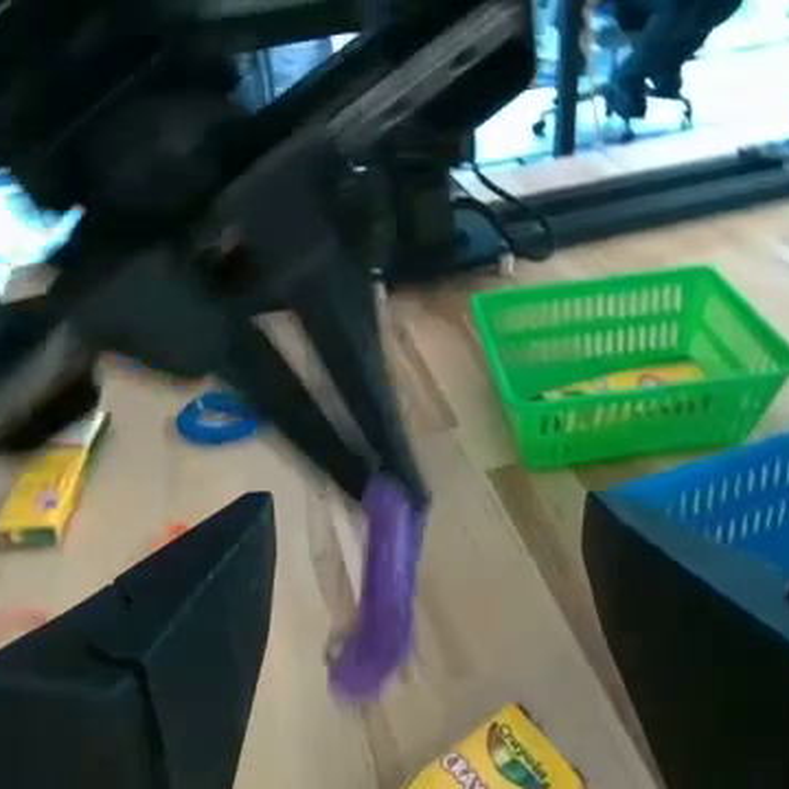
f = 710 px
(1) If I nudge the yellow packet near (520, 748) horizontally to increase its separation from the gripper, does it move right or left?
[A] left [B] right
Solution: B
(2) Want the yellow packet near (520, 748) closer to the image centre? Push it from which side, left or right?
[A] left [B] right
Solution: B
